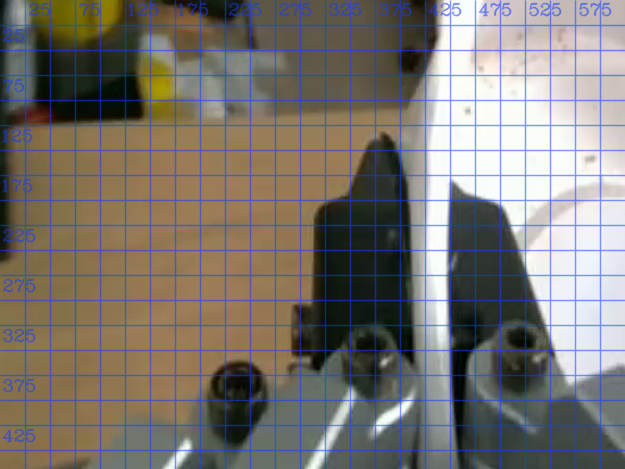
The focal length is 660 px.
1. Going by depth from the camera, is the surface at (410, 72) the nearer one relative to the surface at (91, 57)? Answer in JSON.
{"value": false}
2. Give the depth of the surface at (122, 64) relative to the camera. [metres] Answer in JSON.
{"value_m": 0.937}
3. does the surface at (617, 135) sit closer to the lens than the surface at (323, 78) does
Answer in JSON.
{"value": true}
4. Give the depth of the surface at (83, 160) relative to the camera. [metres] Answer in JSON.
{"value_m": 0.628}
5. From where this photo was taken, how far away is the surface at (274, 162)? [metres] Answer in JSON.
{"value_m": 0.705}
